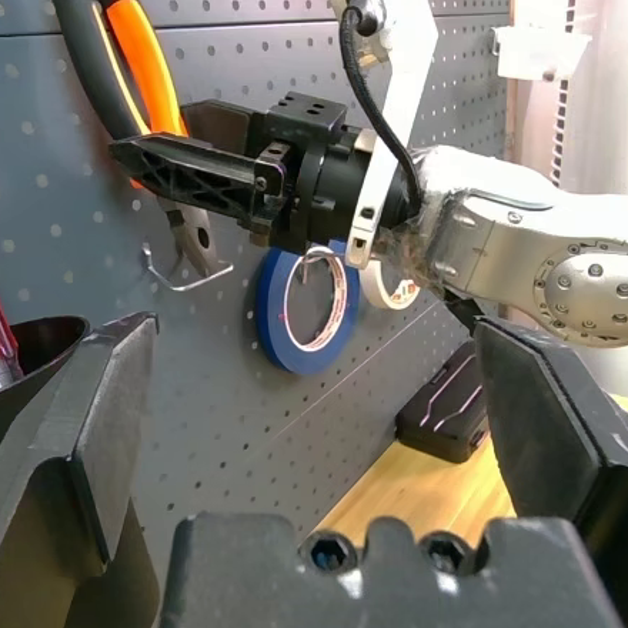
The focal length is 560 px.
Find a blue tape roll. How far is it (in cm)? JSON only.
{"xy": [301, 358], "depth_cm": 41.9}
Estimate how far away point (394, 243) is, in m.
0.25
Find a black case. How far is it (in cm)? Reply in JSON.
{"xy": [441, 423], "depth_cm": 57.3}
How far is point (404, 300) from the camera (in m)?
0.50
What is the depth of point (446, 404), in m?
0.60
